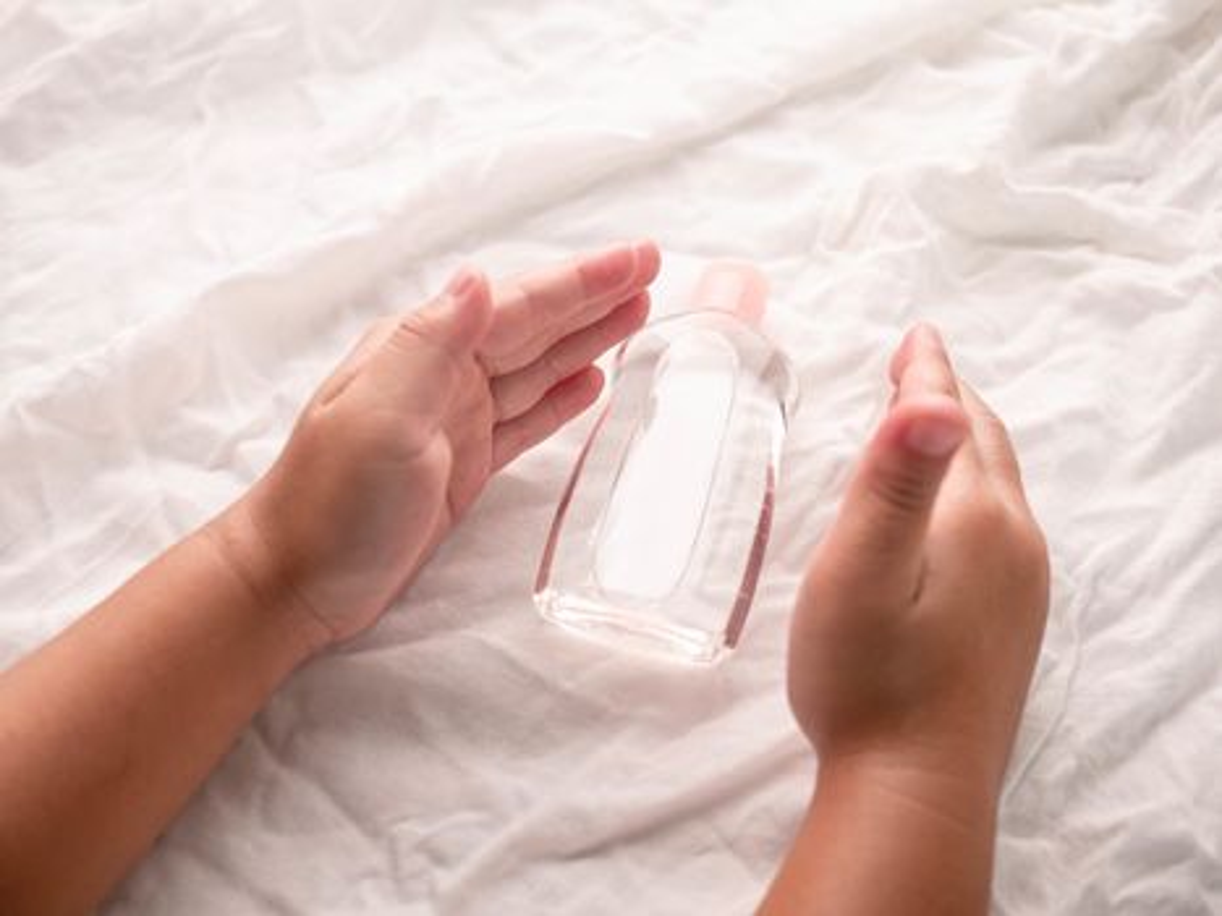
[request] Would a 5 in slot accommodate the transparent plastic bottle at x=676, y=480 widthwise?
[reply] yes
[request] I want to know how far the transparent plastic bottle at x=676, y=480 is from the camera. Measure in inches. Roughly is fine.
[reply] 23
